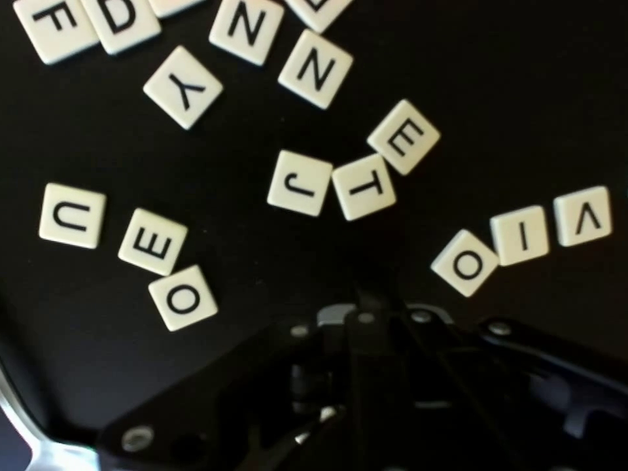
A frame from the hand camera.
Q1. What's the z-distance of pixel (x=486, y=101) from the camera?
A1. Looks like 6.7 in.

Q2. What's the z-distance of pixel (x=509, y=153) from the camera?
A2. Looks like 6.9 in.

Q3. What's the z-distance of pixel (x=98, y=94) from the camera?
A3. Looks like 5.9 in.

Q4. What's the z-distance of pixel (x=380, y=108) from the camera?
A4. Looks like 6.5 in.

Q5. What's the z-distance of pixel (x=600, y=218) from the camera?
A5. Looks like 7.3 in.

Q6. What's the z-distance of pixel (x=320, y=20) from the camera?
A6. Looks like 6.1 in.

